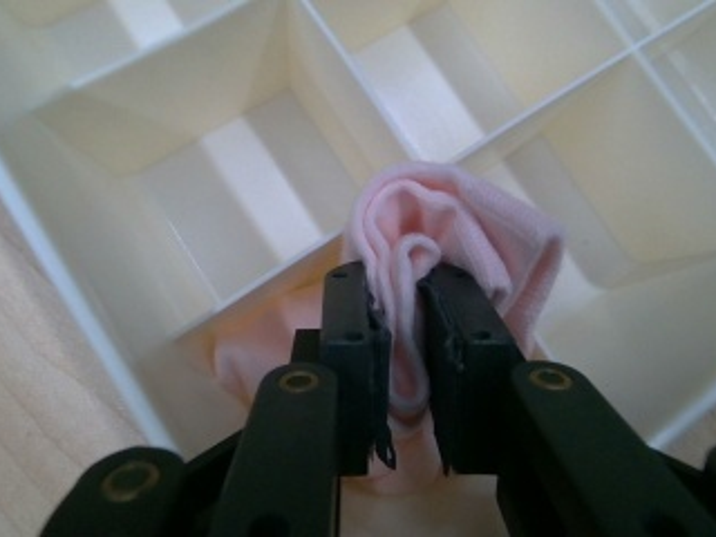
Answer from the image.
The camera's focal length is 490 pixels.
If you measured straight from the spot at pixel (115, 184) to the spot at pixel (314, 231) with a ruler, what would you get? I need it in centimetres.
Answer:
Somewhere around 6.0 centimetres.
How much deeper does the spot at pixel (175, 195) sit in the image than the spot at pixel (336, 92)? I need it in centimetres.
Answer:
2.2 centimetres more distance.
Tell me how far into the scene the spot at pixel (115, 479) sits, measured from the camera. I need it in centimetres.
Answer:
I'd estimate 5.4 centimetres.
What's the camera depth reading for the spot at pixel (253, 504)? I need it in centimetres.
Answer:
I'd say 4.7 centimetres.
